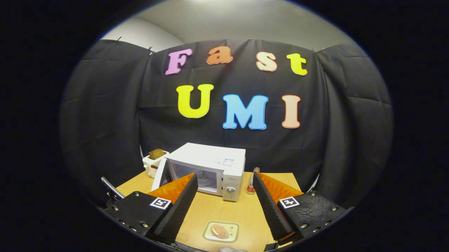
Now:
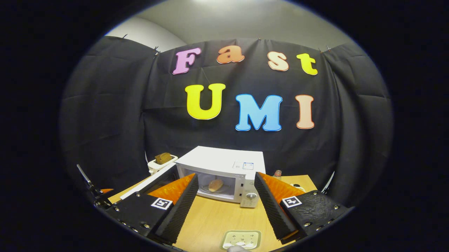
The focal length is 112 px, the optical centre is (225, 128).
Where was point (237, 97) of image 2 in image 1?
[224, 97]
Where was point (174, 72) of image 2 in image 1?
[166, 73]
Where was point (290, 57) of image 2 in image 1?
[280, 57]
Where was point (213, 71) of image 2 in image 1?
[203, 72]
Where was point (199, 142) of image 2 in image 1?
[189, 139]
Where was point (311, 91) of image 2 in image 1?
[298, 91]
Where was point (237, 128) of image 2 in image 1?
[224, 126]
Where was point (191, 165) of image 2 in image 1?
[180, 160]
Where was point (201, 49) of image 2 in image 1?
[193, 49]
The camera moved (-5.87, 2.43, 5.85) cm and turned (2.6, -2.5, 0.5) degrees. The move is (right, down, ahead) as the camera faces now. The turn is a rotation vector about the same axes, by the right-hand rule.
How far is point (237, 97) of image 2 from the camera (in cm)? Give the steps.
In image 1: (224, 97)
Lens distortion: too large to triangulate
Depth ~ 79.1 cm
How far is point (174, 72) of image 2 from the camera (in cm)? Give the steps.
In image 1: (166, 73)
Lens distortion: too large to triangulate
Depth ~ 84.1 cm
